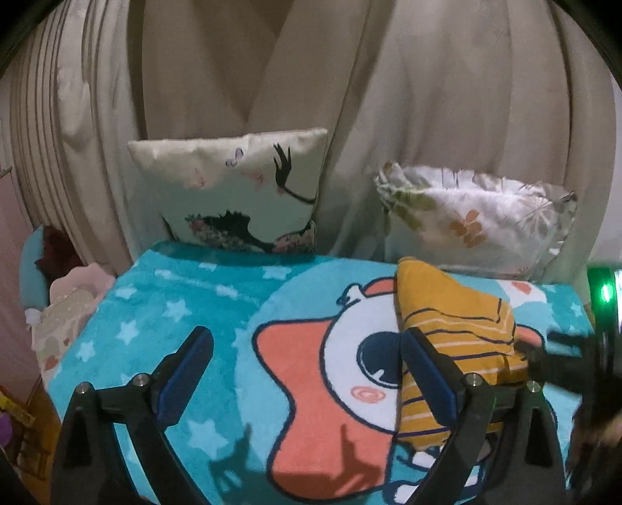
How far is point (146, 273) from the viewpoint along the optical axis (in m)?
0.438

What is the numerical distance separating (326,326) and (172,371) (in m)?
0.297

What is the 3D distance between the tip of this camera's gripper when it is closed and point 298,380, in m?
0.196

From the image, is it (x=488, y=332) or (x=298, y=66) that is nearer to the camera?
(x=488, y=332)

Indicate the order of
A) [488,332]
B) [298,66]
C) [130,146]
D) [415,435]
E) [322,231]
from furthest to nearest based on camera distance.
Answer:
[322,231], [130,146], [298,66], [488,332], [415,435]

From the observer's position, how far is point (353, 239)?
1.685 ft

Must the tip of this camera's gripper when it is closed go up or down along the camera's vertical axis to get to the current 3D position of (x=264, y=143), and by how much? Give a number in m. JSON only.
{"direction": "up", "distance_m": 0.199}

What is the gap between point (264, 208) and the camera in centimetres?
38.2

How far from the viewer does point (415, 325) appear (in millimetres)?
287

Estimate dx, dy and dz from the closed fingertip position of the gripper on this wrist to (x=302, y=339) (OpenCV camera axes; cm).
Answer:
(-0.8, 8.1, 20.4)

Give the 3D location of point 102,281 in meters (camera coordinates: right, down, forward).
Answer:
(-0.826, 0.085, 0.697)

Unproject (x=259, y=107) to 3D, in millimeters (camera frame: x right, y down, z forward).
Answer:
(-81, -260, 339)

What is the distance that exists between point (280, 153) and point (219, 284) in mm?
260

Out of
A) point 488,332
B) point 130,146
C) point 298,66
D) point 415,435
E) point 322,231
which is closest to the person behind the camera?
point 415,435

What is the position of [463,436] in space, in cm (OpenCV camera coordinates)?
(4.3, 4.9, 4.2)

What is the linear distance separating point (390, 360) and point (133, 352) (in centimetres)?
40.6

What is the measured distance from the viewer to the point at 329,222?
0.495 meters

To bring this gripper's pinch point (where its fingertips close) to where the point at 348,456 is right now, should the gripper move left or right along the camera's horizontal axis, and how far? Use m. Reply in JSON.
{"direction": "right", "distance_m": 0.046}

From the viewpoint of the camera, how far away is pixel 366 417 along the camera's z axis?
238mm

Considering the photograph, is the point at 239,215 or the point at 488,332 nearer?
the point at 488,332

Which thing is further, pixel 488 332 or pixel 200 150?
pixel 200 150

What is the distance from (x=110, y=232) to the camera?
526 millimetres

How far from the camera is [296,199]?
0.376 meters

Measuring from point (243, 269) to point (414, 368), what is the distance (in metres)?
0.407

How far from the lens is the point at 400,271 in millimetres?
393

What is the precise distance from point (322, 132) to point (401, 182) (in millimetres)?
164

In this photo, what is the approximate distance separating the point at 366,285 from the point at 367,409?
22.2 cm
